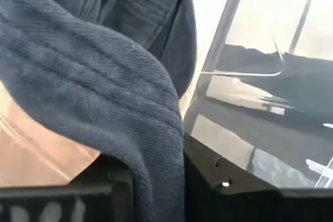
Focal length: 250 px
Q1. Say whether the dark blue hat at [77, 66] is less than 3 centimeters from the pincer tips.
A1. no

